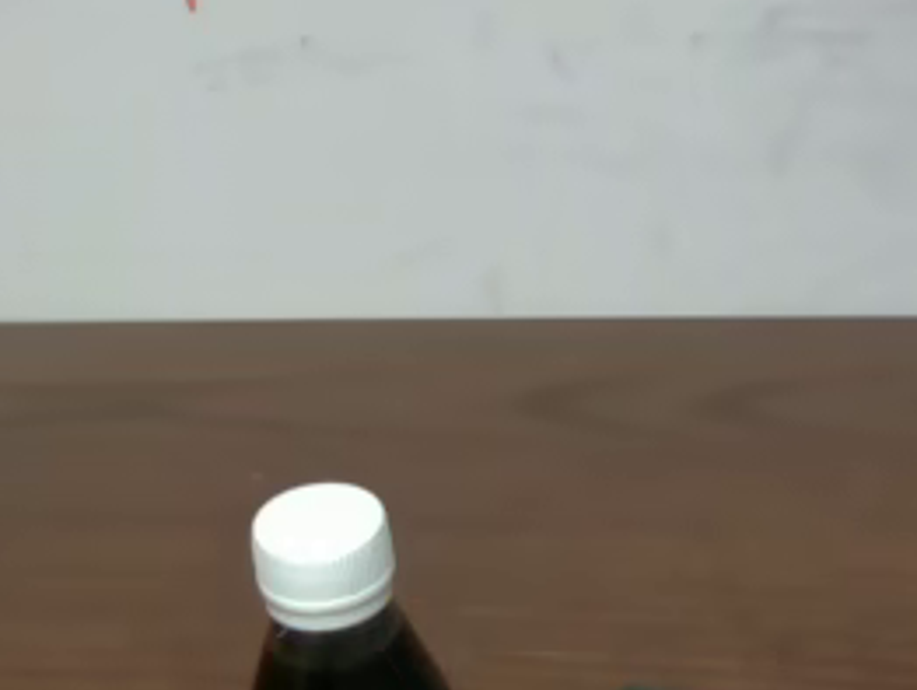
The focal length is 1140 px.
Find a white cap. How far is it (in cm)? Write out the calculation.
Pixel: (323, 548)
Edge pixels: (323, 485), (323, 628)
Size in pixels = 628 − 485 = 143 px
Actual size ≈ 3.3 cm
Depth = focal length × actual size ÷ size in pixels = 1140 × 3.3 ÷ 143 = 26.3 cm
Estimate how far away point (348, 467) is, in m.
0.490
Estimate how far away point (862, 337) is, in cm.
58.1
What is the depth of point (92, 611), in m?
0.408
